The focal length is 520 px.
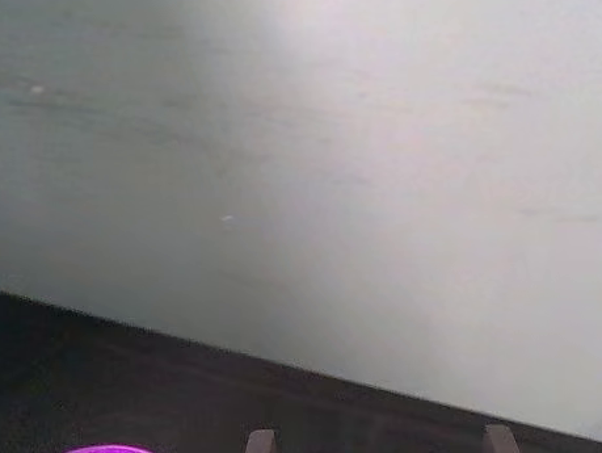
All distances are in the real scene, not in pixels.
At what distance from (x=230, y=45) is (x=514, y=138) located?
0.405 metres

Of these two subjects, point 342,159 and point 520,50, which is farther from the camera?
point 342,159

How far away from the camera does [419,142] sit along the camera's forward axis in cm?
69.1

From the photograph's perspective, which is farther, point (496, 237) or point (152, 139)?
point (152, 139)

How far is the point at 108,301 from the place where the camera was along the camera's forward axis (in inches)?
35.06

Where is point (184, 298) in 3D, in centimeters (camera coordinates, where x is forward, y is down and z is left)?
(84.9, 11.8, 18.7)

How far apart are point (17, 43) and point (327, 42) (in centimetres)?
47.7

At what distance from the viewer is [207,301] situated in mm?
838

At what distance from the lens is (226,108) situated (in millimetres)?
755

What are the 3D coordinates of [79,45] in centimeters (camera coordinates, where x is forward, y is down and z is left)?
(79.6, -26.4, 32.2)

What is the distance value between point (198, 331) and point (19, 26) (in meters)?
0.533

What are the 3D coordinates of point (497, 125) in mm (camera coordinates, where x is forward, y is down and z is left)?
(659, -131, -256)

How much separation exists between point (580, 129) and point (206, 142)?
0.510 meters

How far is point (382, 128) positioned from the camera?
701 mm

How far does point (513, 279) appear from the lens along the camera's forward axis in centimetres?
69.7

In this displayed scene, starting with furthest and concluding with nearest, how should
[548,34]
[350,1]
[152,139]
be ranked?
[152,139] > [350,1] > [548,34]

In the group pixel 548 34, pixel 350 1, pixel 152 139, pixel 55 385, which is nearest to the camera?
pixel 55 385

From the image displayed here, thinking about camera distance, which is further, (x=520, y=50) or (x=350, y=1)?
(x=350, y=1)

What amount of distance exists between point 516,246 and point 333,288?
0.269 metres

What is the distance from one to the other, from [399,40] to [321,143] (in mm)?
169

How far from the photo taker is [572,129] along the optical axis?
0.635m

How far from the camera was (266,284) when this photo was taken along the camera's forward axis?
31.58 inches

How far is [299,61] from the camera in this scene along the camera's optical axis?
712mm
